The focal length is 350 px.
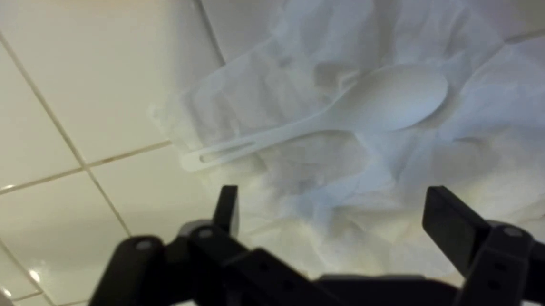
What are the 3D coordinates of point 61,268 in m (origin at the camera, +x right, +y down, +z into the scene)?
(-0.164, 0.090, 0.267)

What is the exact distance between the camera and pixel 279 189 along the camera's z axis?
21.8cm

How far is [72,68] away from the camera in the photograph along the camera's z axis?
192mm

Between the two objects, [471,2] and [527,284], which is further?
[471,2]

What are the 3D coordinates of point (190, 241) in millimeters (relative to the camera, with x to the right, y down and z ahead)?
(-26, 28, 111)

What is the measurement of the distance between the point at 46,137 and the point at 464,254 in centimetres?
23.1

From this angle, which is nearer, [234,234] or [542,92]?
[234,234]

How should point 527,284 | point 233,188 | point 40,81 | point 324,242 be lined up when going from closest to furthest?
point 527,284, point 233,188, point 40,81, point 324,242

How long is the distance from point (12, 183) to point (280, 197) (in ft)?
0.590

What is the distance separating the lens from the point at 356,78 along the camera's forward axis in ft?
0.598

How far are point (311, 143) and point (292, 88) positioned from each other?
34 mm

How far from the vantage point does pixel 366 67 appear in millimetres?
179

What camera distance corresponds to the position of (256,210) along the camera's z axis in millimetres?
227

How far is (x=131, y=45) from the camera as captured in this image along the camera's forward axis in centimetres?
18.4

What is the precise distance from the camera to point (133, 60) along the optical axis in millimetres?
187

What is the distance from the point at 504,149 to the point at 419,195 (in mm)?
51

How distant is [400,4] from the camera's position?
16.6 centimetres

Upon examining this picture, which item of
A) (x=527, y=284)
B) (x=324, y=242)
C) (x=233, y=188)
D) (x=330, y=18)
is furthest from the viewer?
(x=324, y=242)

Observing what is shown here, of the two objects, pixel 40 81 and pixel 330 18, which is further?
pixel 40 81

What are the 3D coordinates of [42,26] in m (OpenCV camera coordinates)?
(-0.120, -0.066, 0.183)

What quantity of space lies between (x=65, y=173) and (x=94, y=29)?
0.098m

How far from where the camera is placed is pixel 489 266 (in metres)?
0.092

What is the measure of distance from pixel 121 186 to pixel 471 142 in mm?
212
